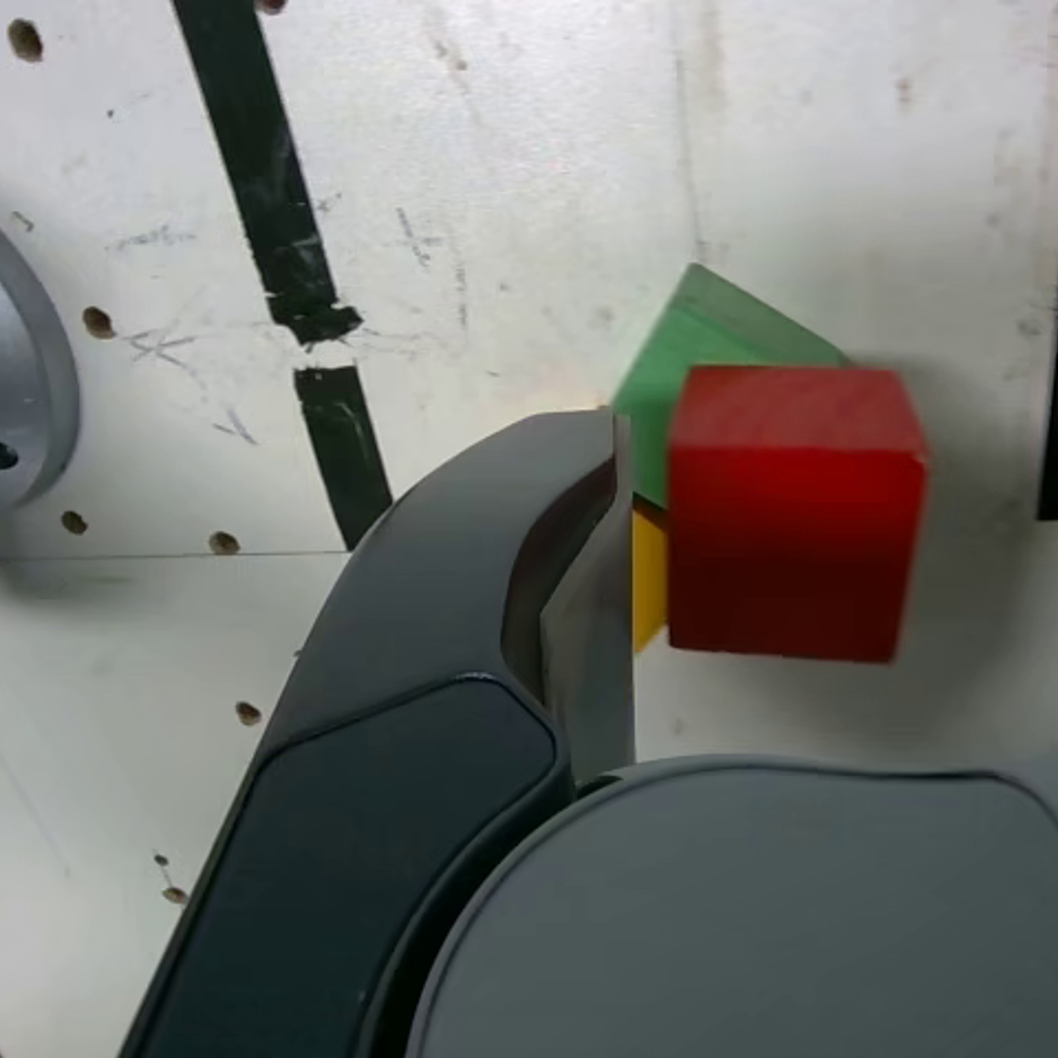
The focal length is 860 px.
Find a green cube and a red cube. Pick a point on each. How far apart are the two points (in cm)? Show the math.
Green cube: pixel (710, 320), depth: about 16.4 cm
Red cube: pixel (799, 463), depth: about 12.9 cm
Difference across the image: about 3.1 cm
Depth difference = 16.4 - 12.9 = 3.5 cm
Straight-line distance = sqrt(difference across the image^2 + depth difference^2) = sqrt(3.1^2 + 3.5^2) = 4.7 cm
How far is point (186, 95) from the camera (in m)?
0.20
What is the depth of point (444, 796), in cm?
6.7
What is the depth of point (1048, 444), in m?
0.20
